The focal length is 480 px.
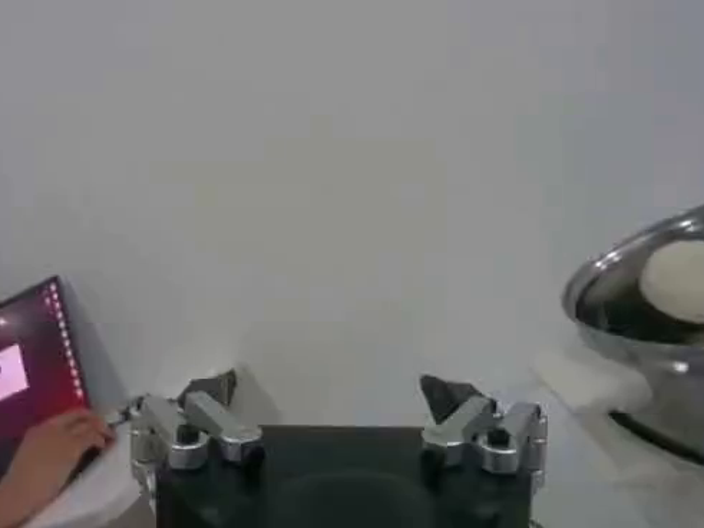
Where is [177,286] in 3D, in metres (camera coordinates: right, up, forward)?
(-0.291, -0.037, 0.763)

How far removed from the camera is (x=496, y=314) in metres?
0.69

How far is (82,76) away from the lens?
73.5cm

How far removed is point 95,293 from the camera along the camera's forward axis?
0.79m

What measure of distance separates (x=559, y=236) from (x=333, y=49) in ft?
1.32

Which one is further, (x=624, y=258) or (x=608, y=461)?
(x=624, y=258)

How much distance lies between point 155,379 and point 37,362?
20.8cm

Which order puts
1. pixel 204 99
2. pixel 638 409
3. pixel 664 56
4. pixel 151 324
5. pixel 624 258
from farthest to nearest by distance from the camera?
pixel 151 324, pixel 204 99, pixel 664 56, pixel 624 258, pixel 638 409

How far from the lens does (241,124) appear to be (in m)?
0.70

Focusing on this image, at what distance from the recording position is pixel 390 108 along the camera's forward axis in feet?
2.18

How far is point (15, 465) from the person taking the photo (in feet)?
1.60

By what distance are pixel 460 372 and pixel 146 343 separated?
52.0 cm

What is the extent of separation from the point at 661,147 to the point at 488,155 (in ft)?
0.67

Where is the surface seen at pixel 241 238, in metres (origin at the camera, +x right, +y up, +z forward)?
(-0.174, 0.039, 0.732)

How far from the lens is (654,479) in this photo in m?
0.30

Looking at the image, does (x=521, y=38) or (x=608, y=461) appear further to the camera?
(x=521, y=38)

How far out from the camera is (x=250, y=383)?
76.5cm
